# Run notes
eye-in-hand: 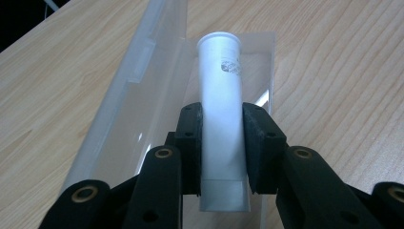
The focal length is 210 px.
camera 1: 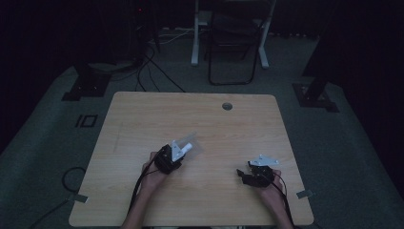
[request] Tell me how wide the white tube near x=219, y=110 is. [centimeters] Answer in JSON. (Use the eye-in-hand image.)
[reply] {"value_cm": 1.8}
